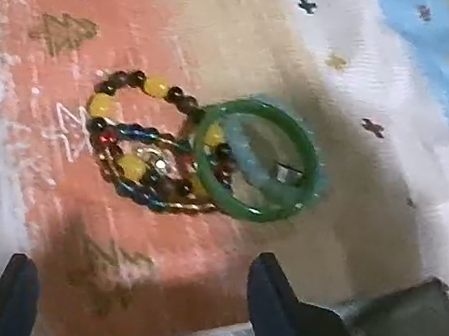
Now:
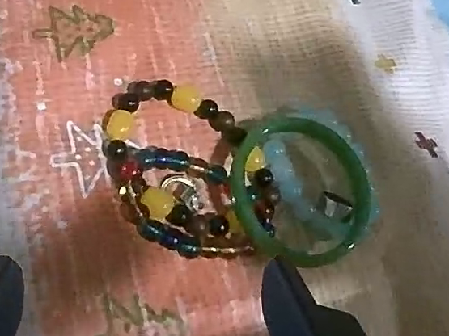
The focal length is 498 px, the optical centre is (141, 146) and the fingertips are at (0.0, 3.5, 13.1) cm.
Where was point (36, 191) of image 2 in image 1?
[30, 156]
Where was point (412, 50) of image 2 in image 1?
[361, 51]
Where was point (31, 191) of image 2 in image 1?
[25, 155]
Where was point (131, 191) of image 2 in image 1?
[109, 156]
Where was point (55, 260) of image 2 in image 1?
[45, 209]
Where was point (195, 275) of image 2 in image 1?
[163, 227]
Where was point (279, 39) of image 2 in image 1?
[238, 41]
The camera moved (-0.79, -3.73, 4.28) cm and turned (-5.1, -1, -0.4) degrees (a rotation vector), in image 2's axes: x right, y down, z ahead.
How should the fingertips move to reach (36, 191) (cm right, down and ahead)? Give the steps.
Same point in image 1: (30, 156)
Lens distortion: small
Corrected for the turn = (30, 156) rotated by (5.1, 1, 0.4) degrees = (39, 111)
Shift in y = 111 - 191 = -80 px
Pixels from centre = 111 - 146 = -35 px
Depth = (focal length × move down - pixels from centre × move ahead) / shift = (498 × (-3.73) - (-35) × 4.28) / (-80) = (-1857.54 - (-149.8)) / (-80) = -1707.74 / (-80) = 21.3 cm
Right of the camera = (x - centre x) × depth / focal length = (36 - 141) × 21.3 / 498 = -4.5 cm
Down from the camera = (y - centre y) × depth / focal length = (191 - 146) × 21.3 / 498 = 1.9 cm
Offset = (right, down, depth) - fingertips = (-4.5, 1.9, 21.3) - (0.0, 3.5, 13.1) = (-4.5, -1.6, 8.2) cm
Between the fingers? no
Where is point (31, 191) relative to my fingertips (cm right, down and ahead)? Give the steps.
Same point in image 1: (25, 155)
Lens distortion: small
Corrected for the turn = (25, 155) rotated by (5.1, 1, 0.4) degrees = (34, 110)
Shift in y = 110 - 191 = -81 px
Pixels from centre = 110 - 146 = -36 px
Depth = (focal length × move down - pixels from centre × move ahead) / shift = (498 × (-3.73) - (-36) × 4.28) / (-81) = (-1857.54 - (-154.08)) / (-81) = -1703.46 / (-81) = 21.0 cm
Right of the camera = (x - centre x) × depth / focal length = (31 - 141) × 21.0 / 498 = -4.6 cm
Down from the camera = (y - centre y) × depth / focal length = (191 - 146) × 21.0 / 498 = 1.9 cm
Offset = (right, down, depth) - fingertips = (-4.6, 1.9, 21.0) - (0.0, 3.5, 13.1) = (-4.6, -1.6, 7.9) cm
Between the fingers? no
